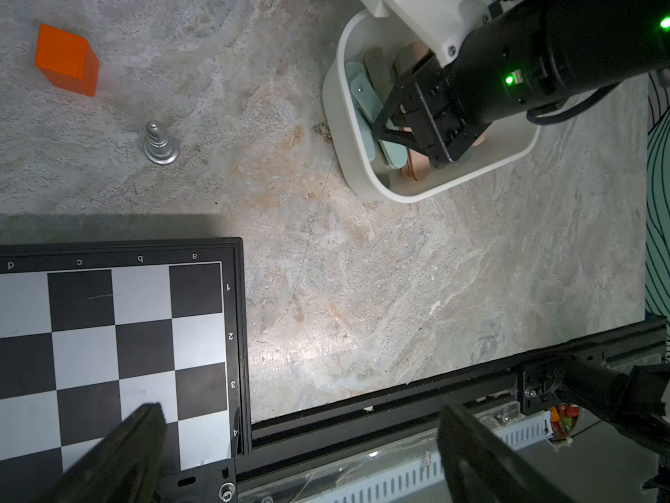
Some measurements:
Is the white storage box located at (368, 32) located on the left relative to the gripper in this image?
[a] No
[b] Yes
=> [a]
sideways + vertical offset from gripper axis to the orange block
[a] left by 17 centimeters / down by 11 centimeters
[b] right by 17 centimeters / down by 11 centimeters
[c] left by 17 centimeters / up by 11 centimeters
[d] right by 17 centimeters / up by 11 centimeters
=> [c]
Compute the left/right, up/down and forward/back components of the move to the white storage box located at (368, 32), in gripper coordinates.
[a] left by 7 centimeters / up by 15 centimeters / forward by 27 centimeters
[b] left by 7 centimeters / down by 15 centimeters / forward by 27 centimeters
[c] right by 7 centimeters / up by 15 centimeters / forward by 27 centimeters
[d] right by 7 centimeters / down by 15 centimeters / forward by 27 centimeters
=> [c]
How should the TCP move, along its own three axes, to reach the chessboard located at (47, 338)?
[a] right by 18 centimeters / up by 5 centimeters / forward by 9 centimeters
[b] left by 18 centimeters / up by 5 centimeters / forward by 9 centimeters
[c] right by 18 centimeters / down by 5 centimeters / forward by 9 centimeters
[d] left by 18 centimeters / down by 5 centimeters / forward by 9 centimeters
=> [d]
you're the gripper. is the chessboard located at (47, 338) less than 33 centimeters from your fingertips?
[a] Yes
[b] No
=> [a]
